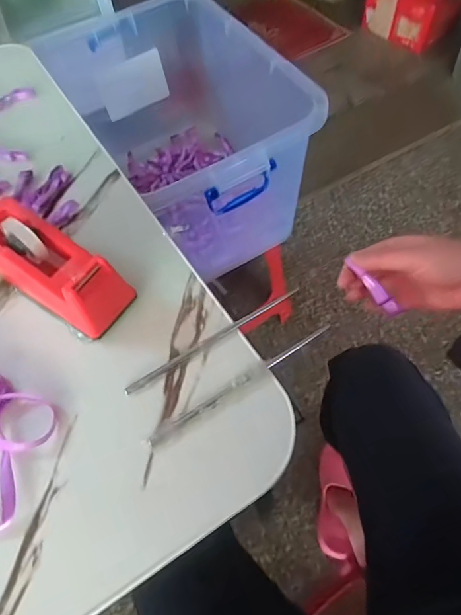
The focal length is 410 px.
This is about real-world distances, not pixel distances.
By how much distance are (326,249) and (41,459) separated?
3.519 feet

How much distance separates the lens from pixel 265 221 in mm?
771

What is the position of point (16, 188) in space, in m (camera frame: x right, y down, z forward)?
(-0.256, -0.143, 0.489)

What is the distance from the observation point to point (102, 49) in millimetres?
764

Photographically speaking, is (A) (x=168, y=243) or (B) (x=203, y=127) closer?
(A) (x=168, y=243)

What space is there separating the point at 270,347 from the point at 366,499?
600 millimetres

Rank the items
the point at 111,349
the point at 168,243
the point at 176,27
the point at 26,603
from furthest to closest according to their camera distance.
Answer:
the point at 176,27, the point at 168,243, the point at 111,349, the point at 26,603

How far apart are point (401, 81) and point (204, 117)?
3.237ft

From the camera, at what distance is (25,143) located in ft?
1.756

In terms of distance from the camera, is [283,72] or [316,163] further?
[316,163]

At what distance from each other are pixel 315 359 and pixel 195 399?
78.2 cm

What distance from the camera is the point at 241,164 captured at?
21.22 inches

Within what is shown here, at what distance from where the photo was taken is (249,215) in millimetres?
758

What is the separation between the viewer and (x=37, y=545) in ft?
0.983

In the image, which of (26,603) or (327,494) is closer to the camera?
(26,603)

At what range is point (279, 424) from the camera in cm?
33.3

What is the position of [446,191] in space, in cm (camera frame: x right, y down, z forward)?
(67.9, -36.5, 128.5)

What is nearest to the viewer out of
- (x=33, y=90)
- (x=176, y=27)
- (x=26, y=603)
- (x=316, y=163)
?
(x=26, y=603)

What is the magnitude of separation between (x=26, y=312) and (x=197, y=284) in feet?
0.560

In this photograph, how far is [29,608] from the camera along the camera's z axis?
0.281 meters

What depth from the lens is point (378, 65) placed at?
4.836 ft

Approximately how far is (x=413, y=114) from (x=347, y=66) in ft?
1.006

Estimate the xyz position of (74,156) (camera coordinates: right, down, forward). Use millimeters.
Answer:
(-197, -191, 517)
